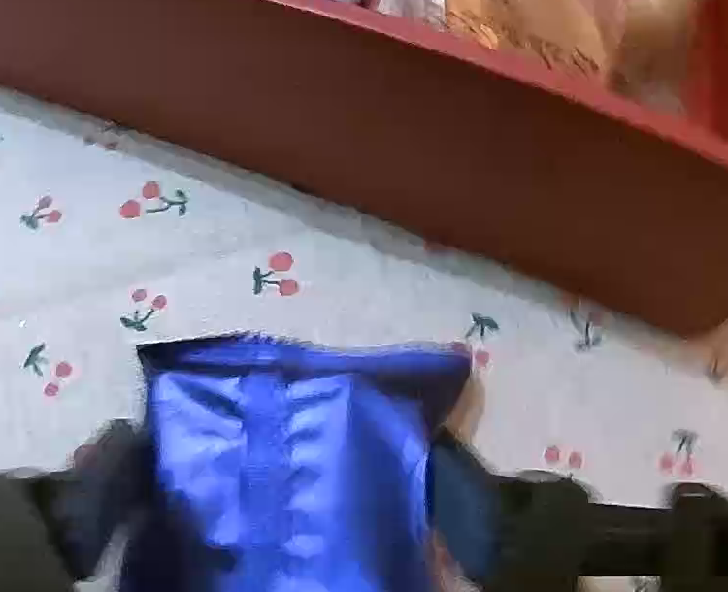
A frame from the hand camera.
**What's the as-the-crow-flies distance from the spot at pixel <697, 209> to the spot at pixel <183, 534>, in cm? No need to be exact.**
About 12 cm

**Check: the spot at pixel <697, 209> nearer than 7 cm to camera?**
Nope

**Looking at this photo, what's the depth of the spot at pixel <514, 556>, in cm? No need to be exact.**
About 8 cm

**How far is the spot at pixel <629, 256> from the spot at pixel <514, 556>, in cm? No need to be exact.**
About 11 cm

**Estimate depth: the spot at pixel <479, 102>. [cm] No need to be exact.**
About 14 cm

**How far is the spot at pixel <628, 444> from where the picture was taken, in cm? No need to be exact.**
About 17 cm

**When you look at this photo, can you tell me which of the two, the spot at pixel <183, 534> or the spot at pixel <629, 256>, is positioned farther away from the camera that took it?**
The spot at pixel <629, 256>

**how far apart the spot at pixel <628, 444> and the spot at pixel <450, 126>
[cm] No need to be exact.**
About 9 cm

